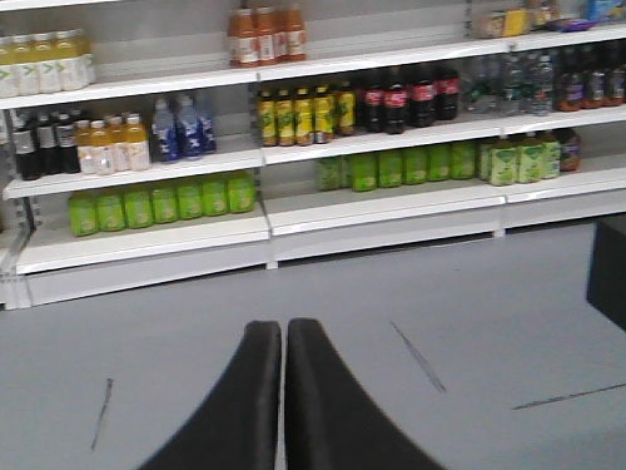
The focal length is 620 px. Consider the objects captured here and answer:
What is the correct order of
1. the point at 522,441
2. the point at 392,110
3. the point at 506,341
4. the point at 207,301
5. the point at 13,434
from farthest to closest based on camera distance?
the point at 392,110, the point at 207,301, the point at 506,341, the point at 13,434, the point at 522,441

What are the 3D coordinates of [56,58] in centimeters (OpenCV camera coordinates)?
(-82.5, -56.9, 194.9)

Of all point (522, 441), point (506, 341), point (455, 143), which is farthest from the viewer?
point (455, 143)

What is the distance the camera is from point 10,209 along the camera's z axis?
2356 mm

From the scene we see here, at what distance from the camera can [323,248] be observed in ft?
7.49

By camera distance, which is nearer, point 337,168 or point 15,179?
point 15,179

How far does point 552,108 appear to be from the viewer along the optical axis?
2409 millimetres

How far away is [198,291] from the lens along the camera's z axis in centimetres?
215.0

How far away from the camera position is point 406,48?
243.1 centimetres

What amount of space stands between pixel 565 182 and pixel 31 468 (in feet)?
6.71

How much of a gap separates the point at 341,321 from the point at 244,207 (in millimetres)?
670

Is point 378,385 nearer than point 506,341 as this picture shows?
Yes

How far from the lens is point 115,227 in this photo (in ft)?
7.47

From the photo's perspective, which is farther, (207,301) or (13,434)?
(207,301)

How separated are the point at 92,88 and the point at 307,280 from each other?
3.206 ft

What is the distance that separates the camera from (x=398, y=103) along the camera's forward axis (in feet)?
7.40

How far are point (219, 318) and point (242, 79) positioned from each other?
80.8 centimetres

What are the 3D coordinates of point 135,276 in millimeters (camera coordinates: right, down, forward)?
(-628, 147, 2173)

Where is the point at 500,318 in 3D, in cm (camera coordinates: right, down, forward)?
(55.0, 24.7, 188.8)

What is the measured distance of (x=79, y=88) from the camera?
6.600 ft

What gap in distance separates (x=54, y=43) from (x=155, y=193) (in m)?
0.61

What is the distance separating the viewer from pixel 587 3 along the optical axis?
2.46 meters

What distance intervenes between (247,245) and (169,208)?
33.8cm
